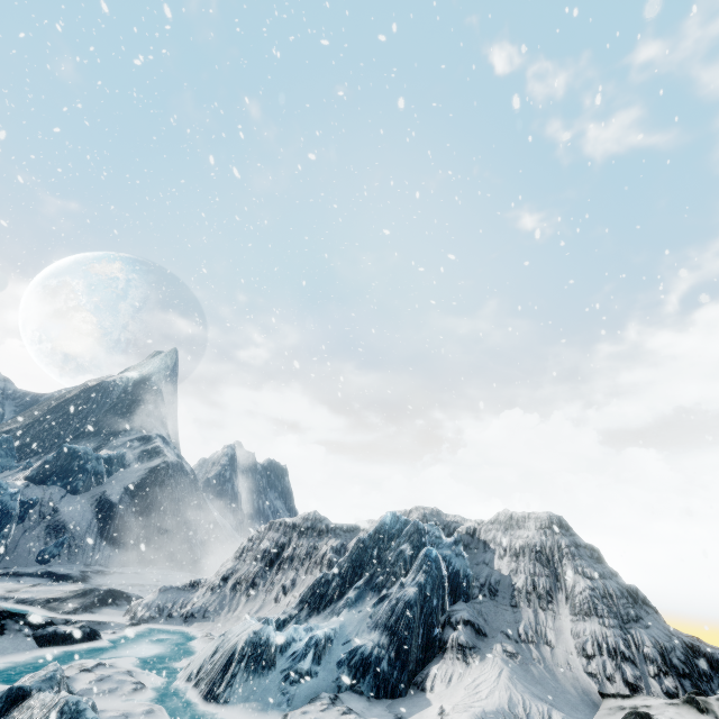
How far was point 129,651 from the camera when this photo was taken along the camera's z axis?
1249 cm

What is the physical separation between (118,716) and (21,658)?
5.73m

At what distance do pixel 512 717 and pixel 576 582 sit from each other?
19.4ft

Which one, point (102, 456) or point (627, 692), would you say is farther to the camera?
point (102, 456)

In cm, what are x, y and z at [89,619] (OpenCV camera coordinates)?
(-1126, 1083, 1498)

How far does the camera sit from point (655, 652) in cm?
999

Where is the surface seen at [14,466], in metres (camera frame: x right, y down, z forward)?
(-39.31, 12.21, 40.91)

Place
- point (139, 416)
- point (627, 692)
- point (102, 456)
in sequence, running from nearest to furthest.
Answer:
point (627, 692) < point (102, 456) < point (139, 416)

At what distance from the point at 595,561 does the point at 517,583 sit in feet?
10.5

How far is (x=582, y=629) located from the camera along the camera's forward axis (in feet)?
35.9

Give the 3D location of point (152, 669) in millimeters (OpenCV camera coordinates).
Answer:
(-6239, 9316, 10820)

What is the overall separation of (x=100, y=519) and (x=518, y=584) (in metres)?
35.5

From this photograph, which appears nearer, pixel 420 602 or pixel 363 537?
pixel 420 602

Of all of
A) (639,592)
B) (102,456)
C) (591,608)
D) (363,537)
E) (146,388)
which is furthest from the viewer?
(146,388)

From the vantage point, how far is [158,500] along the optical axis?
1443 inches

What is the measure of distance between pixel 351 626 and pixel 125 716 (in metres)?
6.45

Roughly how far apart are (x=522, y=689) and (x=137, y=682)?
9713mm

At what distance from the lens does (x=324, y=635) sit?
10820 mm

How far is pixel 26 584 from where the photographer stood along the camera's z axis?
66.3 ft

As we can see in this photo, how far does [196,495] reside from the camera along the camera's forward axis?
136ft

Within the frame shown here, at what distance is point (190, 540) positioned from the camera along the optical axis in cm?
3588

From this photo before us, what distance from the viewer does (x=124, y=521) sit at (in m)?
33.3

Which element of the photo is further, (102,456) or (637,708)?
(102,456)
